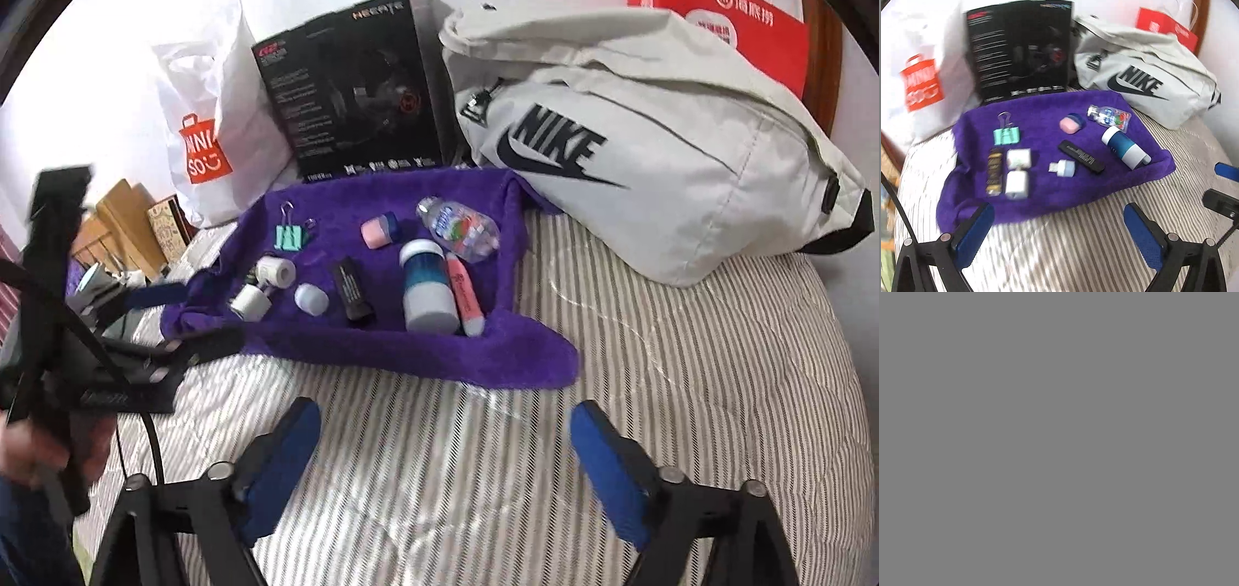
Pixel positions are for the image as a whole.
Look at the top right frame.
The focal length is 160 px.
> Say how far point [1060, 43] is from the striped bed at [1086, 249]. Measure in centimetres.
Straight line: 36.7 centimetres.
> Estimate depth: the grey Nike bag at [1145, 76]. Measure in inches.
Roughly 10.7 inches.
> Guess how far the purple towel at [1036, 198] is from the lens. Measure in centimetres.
The camera is 16.8 centimetres from the purple towel at [1036, 198].
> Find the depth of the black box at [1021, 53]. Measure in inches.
It's about 10.8 inches away.
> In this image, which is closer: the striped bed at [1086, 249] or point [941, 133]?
Pretty sure it's the striped bed at [1086, 249].
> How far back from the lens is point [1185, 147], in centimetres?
Its depth is about 28.5 centimetres.
